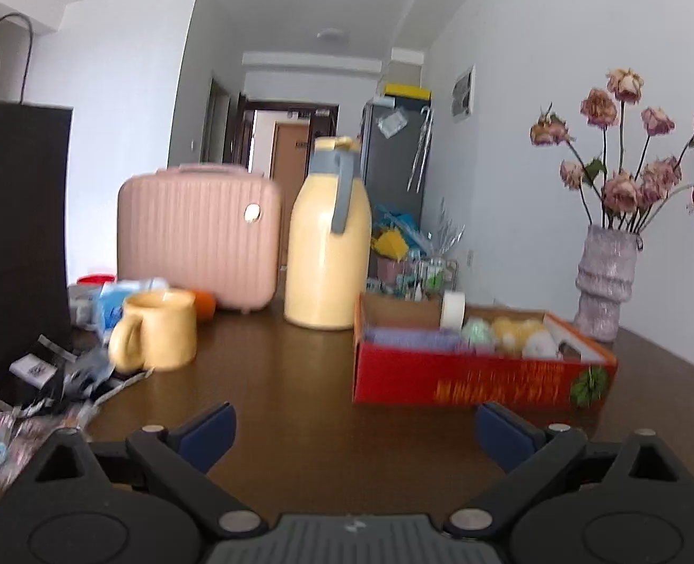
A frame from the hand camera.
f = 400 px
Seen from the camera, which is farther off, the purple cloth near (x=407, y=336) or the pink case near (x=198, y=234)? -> pink case
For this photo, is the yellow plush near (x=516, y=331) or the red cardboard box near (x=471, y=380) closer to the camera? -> red cardboard box
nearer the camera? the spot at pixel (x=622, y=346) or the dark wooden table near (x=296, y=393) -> dark wooden table near (x=296, y=393)
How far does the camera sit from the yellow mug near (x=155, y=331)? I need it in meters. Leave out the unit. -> 0.421
